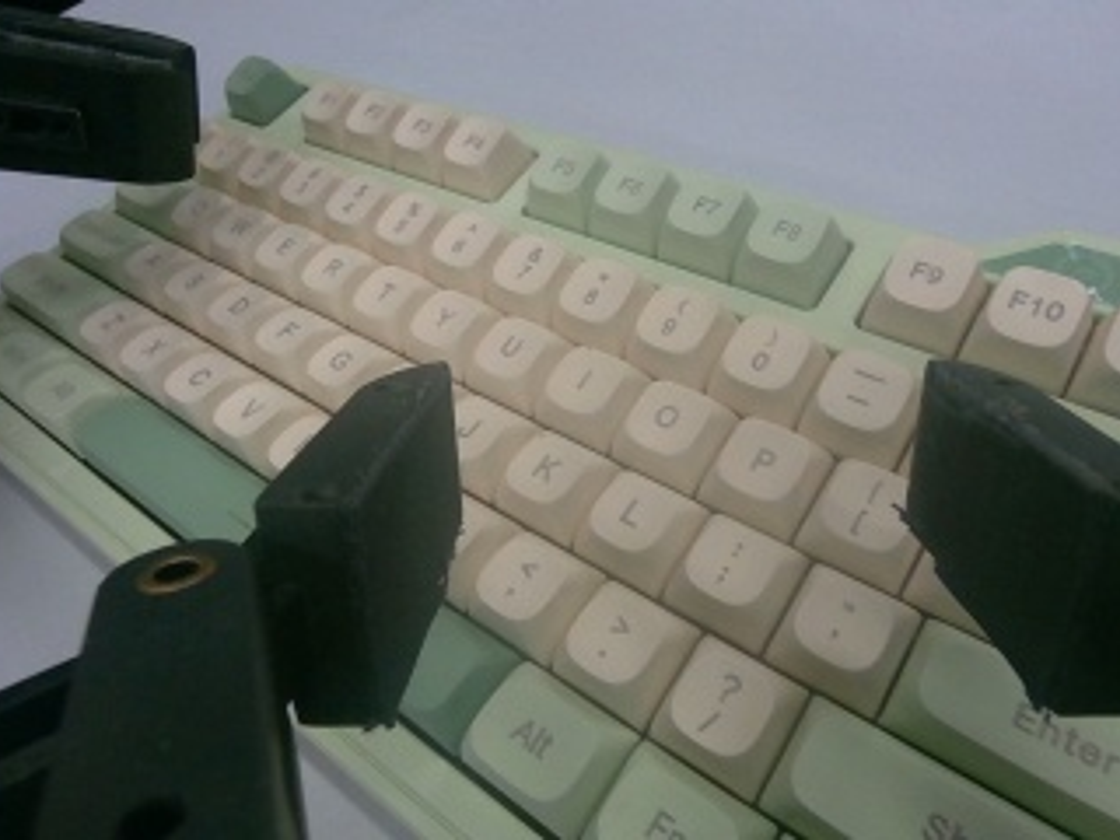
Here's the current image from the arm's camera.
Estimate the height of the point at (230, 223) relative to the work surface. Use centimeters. 3.0 centimetres.
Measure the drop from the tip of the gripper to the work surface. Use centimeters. 4.6 centimetres.
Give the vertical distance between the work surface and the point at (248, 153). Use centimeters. 3.3 centimetres.
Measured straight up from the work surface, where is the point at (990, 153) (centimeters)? 0.0 centimetres.
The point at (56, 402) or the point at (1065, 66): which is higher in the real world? The point at (56, 402).
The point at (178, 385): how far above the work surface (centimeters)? 2.9 centimetres.
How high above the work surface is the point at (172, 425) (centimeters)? 2.5 centimetres.
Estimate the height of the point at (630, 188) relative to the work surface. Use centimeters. 3.8 centimetres.
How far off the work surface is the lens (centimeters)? 14.0 centimetres.
